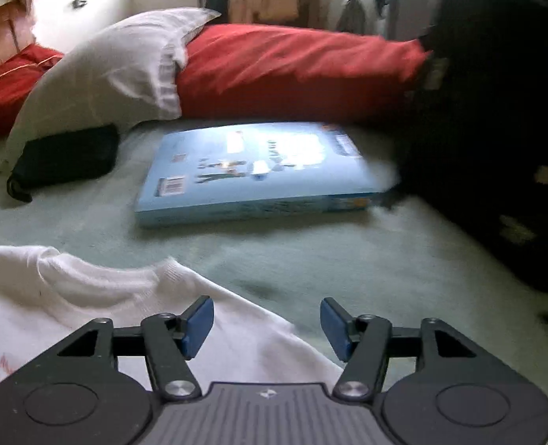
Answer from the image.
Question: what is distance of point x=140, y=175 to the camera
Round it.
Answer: 36 cm

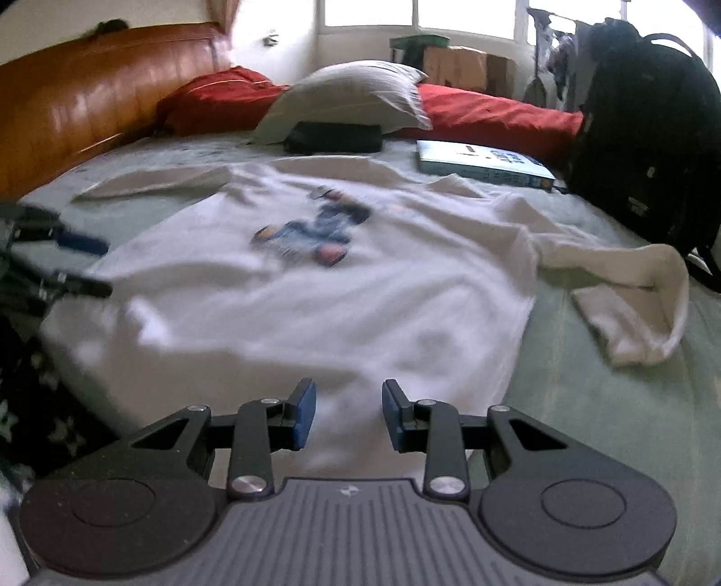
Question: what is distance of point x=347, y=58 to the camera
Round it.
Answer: 207 cm

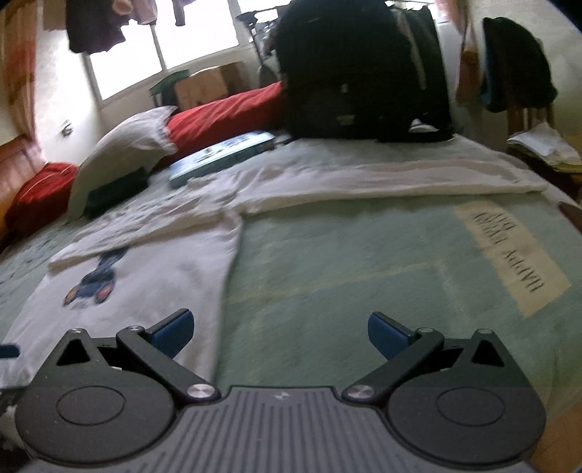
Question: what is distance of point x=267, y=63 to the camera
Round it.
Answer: 169 cm

